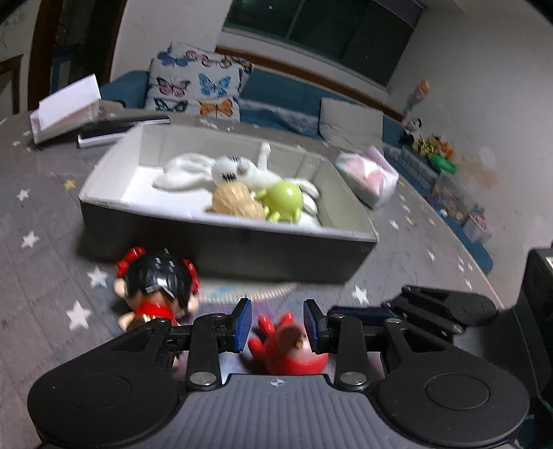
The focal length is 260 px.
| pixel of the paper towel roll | no paper towel roll in view |
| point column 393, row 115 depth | 2.40 m |
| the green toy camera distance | 0.30 m |
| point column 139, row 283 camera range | 0.16 m |
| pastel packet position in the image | column 370, row 180 |
